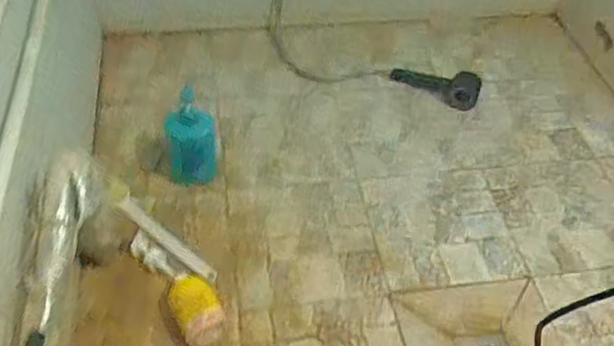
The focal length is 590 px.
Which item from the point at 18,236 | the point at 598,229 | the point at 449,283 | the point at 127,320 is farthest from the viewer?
the point at 598,229

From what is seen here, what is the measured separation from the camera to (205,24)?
1.86 metres

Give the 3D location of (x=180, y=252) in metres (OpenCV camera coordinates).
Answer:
(-0.266, 0.168, 1.246)

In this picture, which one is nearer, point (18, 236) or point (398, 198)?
point (18, 236)

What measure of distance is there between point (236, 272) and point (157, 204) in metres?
0.25

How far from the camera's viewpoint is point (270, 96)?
176.0cm

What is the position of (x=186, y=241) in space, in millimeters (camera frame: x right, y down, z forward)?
(-261, 148, 1282)

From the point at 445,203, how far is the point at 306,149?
1.160 feet

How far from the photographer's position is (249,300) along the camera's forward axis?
3.858ft

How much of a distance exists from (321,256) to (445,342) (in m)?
0.30

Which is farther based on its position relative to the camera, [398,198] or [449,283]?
[398,198]

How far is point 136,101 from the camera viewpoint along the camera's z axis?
1.60m

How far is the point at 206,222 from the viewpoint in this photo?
1372 mm

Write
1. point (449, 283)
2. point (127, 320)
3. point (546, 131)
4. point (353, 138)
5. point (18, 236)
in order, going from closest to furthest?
point (18, 236)
point (127, 320)
point (449, 283)
point (546, 131)
point (353, 138)

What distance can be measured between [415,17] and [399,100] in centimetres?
23.0

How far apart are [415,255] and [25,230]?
780mm

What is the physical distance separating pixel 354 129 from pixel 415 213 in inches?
20.95

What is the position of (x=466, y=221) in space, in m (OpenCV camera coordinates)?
(0.362, 0.109, 1.347)

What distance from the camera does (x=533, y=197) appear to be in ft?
4.74

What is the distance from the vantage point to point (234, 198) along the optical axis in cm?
138.5

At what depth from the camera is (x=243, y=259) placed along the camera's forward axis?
4.095 feet

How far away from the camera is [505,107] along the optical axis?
1.65 m

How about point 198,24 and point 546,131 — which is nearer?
point 546,131
